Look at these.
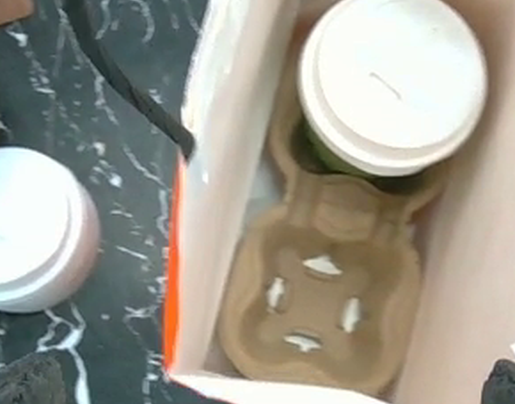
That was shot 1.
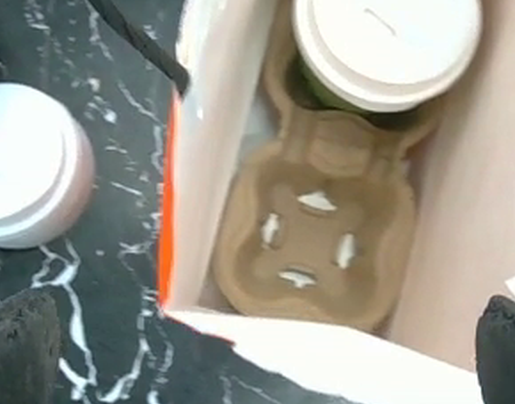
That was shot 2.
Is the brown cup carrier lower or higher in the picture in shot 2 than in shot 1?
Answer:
higher
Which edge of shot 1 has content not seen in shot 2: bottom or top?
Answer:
top
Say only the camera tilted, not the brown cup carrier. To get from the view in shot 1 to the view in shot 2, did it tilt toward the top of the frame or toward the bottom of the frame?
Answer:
toward the bottom of the frame
